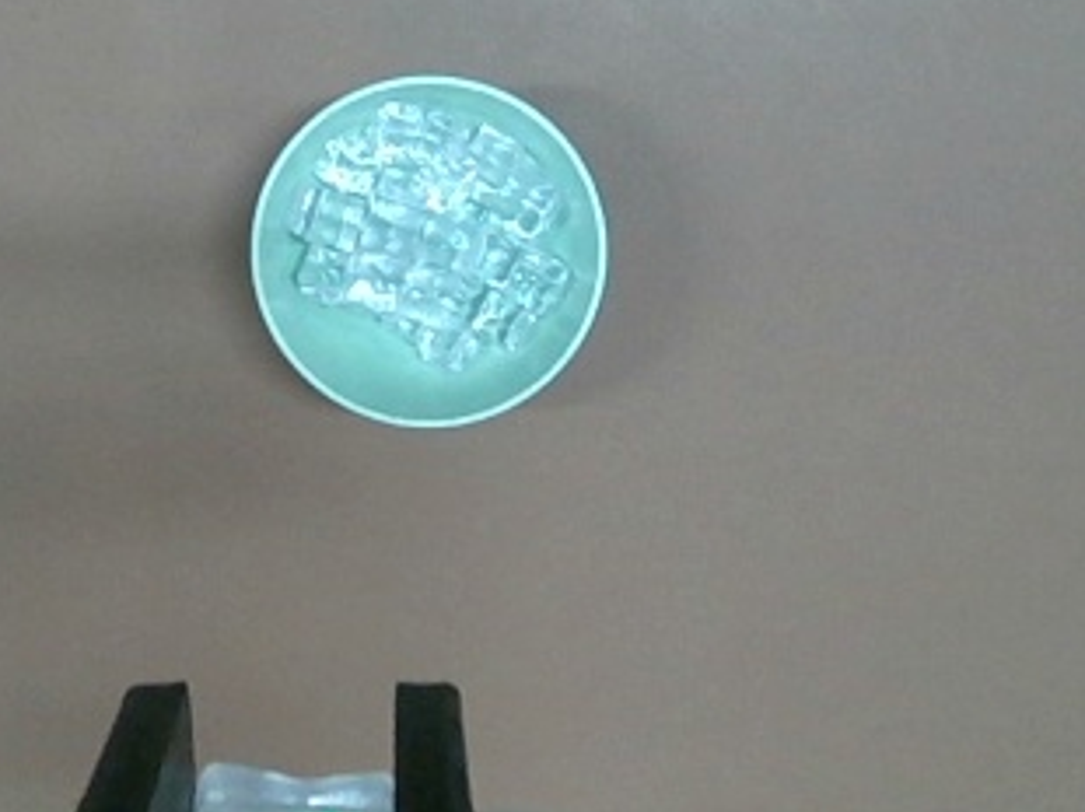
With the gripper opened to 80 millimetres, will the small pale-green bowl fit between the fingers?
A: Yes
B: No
B

